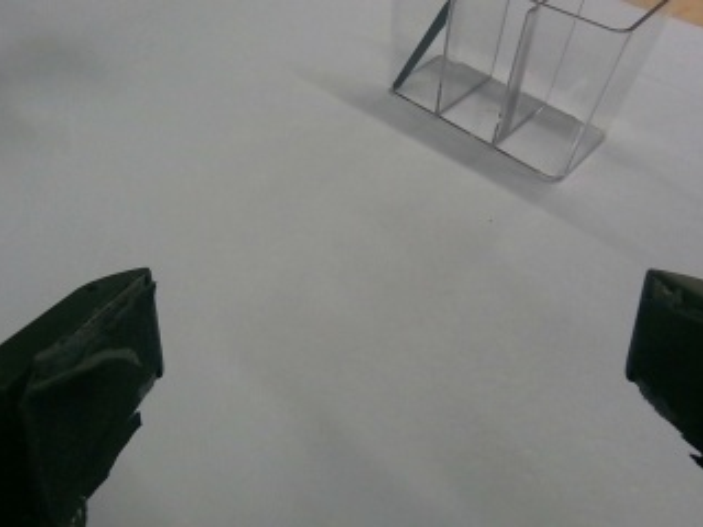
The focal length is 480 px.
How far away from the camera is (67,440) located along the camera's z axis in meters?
0.06

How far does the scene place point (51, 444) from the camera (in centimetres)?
5.9

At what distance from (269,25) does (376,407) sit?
0.31m

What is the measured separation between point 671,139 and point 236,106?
0.27 metres

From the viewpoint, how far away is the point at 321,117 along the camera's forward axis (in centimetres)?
30.1

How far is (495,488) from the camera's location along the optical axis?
0.573 feet

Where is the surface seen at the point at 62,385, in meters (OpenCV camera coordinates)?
(-0.037, 0.016, 0.061)

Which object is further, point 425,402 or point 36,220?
point 36,220

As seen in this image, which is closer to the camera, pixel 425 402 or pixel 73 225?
pixel 425 402

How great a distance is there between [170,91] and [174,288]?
0.538 feet

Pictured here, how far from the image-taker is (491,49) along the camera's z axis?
0.788ft

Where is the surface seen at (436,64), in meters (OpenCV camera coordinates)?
(0.048, -0.114, 0.273)

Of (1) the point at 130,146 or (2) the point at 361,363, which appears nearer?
(2) the point at 361,363

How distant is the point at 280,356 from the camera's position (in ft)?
0.68

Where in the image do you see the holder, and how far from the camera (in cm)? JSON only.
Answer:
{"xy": [528, 84], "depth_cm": 23.8}

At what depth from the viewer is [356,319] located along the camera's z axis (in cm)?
21.7

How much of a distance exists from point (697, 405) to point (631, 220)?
199mm

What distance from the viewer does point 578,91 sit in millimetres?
222
